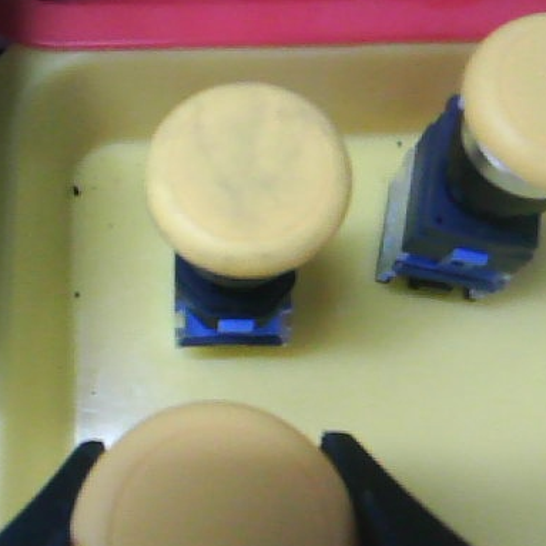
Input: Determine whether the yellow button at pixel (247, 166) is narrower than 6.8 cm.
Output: Yes
